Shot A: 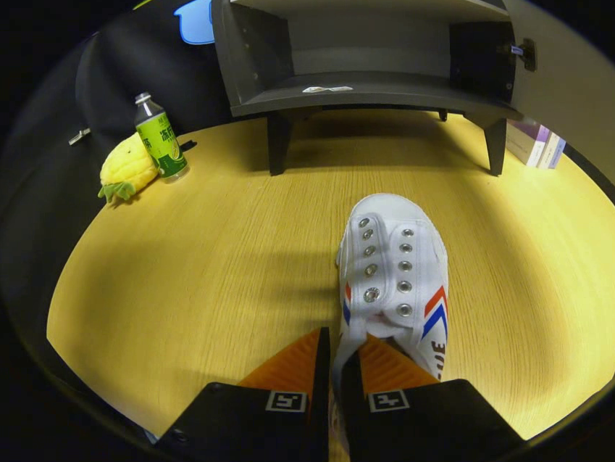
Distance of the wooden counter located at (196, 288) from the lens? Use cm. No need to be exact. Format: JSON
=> {"answer_cm": 22}
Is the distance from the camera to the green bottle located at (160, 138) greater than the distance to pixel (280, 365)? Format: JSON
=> {"answer": true}
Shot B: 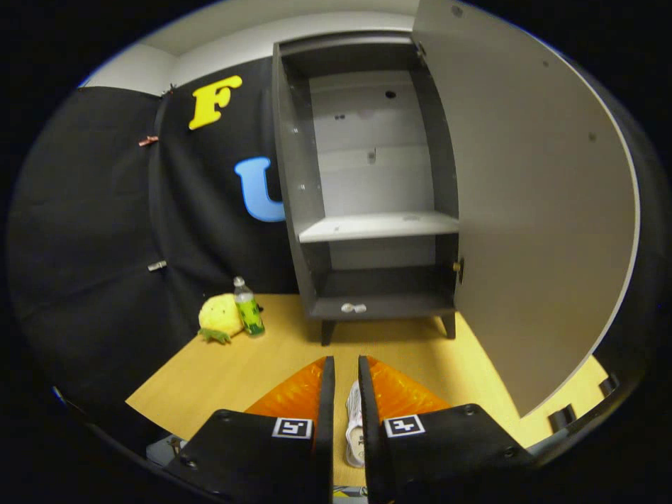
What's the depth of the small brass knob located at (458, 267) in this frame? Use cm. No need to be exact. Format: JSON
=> {"answer_cm": 41}
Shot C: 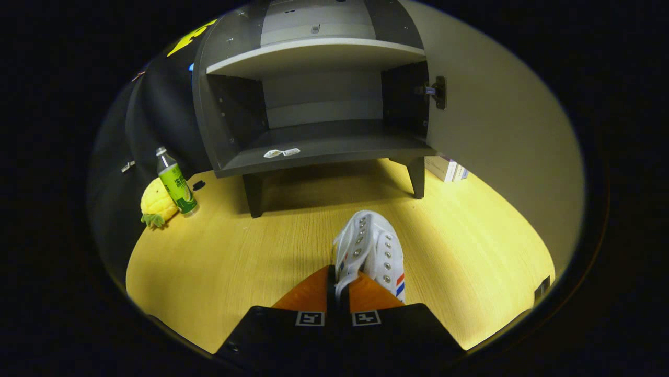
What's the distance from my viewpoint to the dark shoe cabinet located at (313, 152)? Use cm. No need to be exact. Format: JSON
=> {"answer_cm": 23}
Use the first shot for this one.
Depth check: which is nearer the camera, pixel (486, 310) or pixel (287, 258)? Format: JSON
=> {"answer": "pixel (486, 310)"}
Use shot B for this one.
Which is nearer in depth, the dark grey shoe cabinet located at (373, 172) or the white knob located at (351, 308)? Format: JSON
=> {"answer": "white knob"}
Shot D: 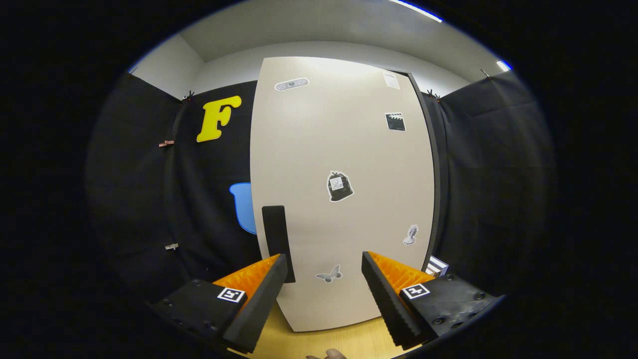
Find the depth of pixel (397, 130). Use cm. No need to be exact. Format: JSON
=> {"answer_cm": 26}
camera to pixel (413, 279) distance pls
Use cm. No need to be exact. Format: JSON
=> {"answer_cm": 8}
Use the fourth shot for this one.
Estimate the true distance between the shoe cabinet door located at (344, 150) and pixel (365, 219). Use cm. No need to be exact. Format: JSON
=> {"answer_cm": 13}
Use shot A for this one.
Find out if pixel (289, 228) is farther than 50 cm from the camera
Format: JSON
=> {"answer": false}
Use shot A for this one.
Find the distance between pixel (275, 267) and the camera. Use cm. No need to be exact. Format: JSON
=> {"answer_cm": 22}
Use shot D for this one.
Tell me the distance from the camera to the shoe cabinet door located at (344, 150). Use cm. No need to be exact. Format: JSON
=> {"answer_cm": 24}
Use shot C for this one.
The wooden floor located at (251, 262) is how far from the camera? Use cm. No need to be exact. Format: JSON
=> {"answer_cm": 21}
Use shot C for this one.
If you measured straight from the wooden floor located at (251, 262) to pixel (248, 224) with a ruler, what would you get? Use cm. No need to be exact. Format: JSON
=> {"answer_cm": 9}
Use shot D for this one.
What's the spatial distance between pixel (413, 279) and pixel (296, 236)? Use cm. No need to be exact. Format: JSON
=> {"answer_cm": 18}
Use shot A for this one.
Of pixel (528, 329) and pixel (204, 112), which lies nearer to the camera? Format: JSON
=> {"answer": "pixel (528, 329)"}
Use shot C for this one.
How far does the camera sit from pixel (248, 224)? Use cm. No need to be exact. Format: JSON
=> {"answer_cm": 28}
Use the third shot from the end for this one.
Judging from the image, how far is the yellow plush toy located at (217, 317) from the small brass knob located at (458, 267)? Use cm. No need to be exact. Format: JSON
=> {"answer_cm": 63}
